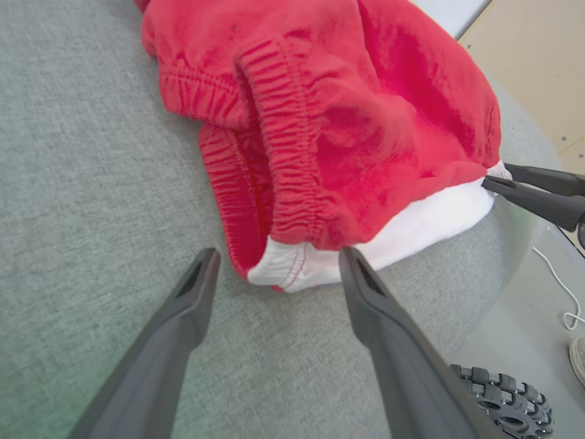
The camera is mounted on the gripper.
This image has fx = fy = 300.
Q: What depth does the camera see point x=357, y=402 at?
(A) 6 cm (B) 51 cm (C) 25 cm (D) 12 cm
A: (D)
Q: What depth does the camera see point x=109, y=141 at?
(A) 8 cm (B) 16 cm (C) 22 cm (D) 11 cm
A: (D)
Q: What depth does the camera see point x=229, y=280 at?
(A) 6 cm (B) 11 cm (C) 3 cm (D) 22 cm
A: (B)
